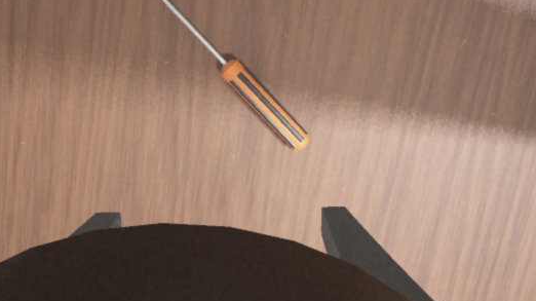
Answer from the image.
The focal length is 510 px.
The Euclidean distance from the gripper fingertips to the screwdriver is 196 mm.
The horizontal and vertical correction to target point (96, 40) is 98 mm to the left and 39 mm up.
